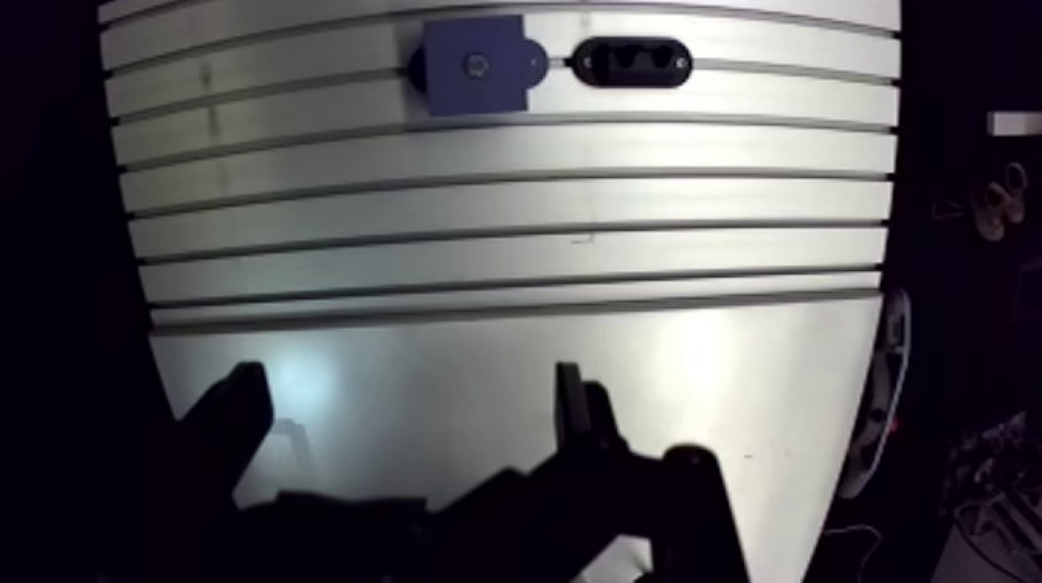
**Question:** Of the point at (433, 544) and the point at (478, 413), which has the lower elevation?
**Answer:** The point at (478, 413).

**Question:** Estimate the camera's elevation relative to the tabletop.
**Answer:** 52.2 centimeters.

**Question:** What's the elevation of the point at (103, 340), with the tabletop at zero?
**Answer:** 2.5 centimeters.

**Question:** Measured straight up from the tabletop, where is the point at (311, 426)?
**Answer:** 0.0 centimeters.

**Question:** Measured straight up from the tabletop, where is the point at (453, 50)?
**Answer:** 7.3 centimeters.

